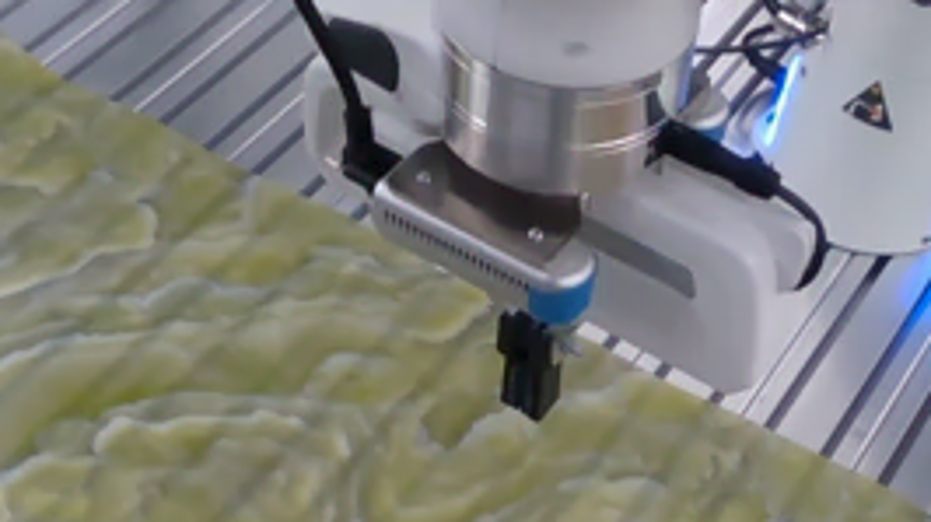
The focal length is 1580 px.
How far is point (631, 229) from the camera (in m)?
0.545
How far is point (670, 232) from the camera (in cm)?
53.7
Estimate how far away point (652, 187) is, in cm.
54.3
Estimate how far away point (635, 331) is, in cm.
58.2
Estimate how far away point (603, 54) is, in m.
0.482
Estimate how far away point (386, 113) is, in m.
0.559
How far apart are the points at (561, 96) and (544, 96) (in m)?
0.005
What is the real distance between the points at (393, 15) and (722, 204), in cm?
12.5
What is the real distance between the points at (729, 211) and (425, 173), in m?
0.123
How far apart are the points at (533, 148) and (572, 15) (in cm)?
5.2
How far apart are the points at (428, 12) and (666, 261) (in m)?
0.114
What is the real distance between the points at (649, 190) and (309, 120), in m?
0.142
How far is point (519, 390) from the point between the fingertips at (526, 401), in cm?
2.0
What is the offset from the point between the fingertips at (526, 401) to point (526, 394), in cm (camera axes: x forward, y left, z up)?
-2.0, -0.1, 0.2
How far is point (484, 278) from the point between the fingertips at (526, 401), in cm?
7.8
